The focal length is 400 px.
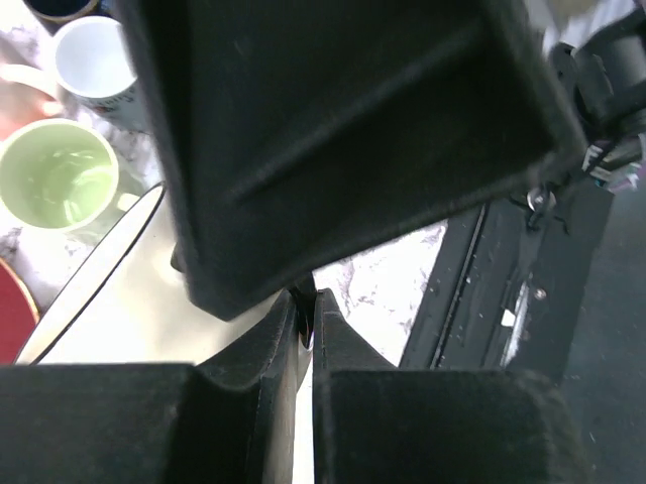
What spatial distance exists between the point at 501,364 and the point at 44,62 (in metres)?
0.543

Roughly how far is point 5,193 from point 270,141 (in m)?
0.320

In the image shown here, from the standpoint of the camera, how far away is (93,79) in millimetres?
326

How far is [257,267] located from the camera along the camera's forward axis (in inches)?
3.25

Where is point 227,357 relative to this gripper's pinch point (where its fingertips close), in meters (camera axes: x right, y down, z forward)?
(-0.014, 0.004, -0.067)

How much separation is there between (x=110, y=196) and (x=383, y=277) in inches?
9.75

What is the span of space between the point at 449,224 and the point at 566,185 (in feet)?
0.452

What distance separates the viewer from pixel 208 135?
63 millimetres

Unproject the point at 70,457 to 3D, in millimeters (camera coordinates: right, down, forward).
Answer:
(-19, 16, 30)

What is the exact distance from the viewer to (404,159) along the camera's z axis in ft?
0.214

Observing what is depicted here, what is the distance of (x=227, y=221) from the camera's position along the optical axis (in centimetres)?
7.4

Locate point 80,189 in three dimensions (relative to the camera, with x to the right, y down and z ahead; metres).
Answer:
(-0.233, -0.055, 0.371)

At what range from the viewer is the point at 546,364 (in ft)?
1.285

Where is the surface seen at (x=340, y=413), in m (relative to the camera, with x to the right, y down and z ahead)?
(0.001, 0.013, 0.032)

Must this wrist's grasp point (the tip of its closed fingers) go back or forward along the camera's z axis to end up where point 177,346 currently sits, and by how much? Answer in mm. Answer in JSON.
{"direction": "forward", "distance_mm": 34}

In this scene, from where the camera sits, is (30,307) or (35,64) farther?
(35,64)

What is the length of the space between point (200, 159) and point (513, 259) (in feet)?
1.324

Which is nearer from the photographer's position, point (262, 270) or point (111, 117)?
point (262, 270)

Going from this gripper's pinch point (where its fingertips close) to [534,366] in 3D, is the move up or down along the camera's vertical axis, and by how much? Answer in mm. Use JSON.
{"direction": "down", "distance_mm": 101}

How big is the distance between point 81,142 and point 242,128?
0.322 metres

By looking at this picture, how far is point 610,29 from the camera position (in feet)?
1.014

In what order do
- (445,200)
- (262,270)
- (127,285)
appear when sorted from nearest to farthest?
(445,200), (262,270), (127,285)

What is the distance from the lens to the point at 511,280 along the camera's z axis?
0.403 metres

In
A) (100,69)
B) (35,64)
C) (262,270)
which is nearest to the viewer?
(262,270)

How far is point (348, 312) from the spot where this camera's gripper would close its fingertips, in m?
0.239

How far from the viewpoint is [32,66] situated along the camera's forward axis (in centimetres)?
38.7

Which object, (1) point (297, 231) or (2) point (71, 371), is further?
(1) point (297, 231)
